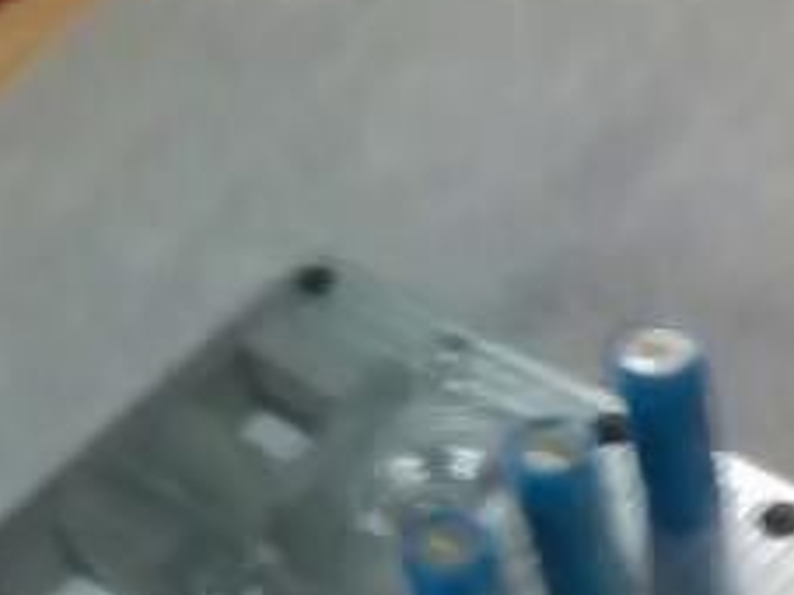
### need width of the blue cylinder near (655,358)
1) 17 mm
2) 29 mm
1)

